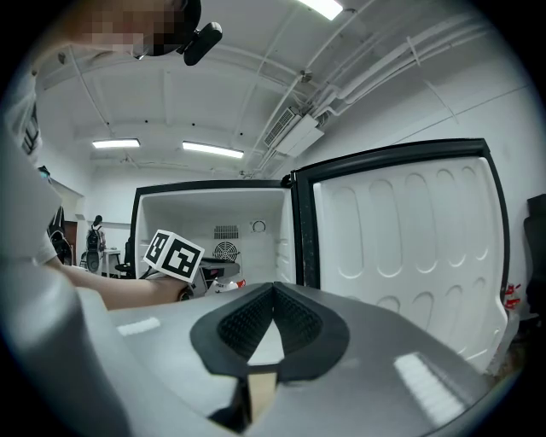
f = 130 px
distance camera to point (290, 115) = 1704 millimeters
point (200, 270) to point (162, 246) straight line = 79 millimeters
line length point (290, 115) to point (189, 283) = 2331 millimeters
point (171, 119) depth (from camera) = 1828 millimeters
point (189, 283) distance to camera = 186 millimeters
